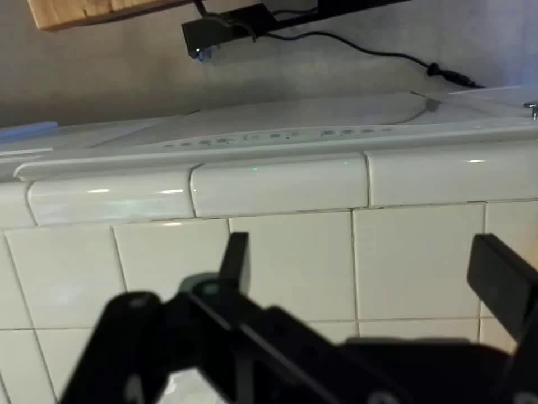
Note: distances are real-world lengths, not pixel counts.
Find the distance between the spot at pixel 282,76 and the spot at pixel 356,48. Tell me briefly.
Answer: approx 0.138 meters
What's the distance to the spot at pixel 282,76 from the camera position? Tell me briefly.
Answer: It's roughly 0.741 meters from the lens.
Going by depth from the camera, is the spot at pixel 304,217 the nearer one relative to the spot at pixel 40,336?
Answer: yes
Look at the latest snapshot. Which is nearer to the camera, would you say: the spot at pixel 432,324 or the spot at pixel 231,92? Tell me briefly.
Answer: Looks like the spot at pixel 432,324.
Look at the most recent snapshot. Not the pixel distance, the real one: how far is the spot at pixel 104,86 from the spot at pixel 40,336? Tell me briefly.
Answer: It comes to 0.501 meters.
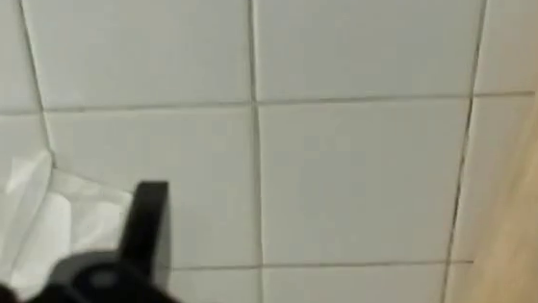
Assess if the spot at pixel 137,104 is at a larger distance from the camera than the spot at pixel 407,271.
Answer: no
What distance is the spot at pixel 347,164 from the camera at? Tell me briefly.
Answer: Close to 0.389 meters.
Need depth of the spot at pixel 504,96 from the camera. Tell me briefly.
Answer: 0.370 meters.
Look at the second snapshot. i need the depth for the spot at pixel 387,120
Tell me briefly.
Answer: Its depth is about 0.376 meters.
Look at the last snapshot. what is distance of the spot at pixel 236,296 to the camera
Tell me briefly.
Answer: Depth: 0.438 meters.
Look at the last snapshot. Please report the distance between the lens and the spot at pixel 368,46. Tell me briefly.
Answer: Approximately 0.353 meters.
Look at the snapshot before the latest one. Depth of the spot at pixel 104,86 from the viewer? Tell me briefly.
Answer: 0.788 meters, roughly.
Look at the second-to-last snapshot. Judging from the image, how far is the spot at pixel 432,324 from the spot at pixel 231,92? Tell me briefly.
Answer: Looks like 0.542 meters.
